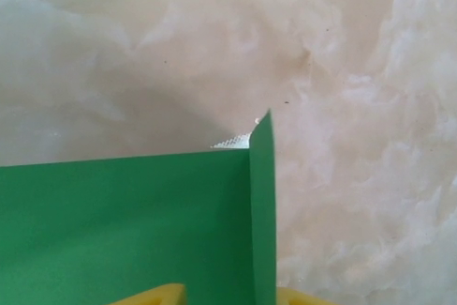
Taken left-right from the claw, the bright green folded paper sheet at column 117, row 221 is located 39 mm to the left.
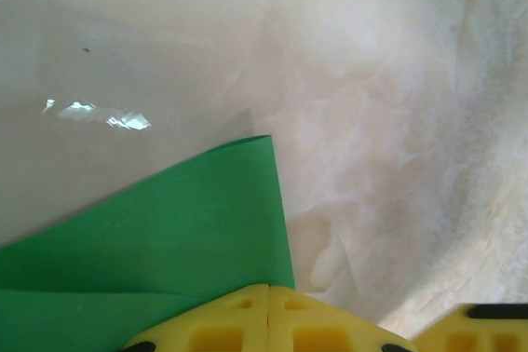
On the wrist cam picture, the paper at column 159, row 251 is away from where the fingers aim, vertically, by 27 mm up.
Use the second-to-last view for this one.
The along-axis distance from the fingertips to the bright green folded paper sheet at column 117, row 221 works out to 40 mm.
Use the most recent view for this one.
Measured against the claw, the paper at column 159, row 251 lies left.
